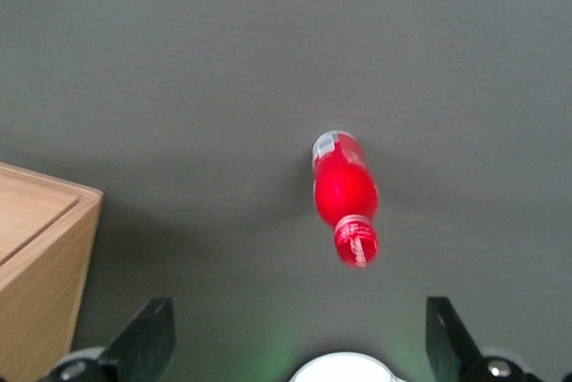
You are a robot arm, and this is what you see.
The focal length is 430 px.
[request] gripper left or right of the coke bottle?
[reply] left
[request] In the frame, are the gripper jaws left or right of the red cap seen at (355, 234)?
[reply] left
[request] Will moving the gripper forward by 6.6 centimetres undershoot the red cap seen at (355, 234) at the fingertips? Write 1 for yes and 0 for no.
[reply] 1
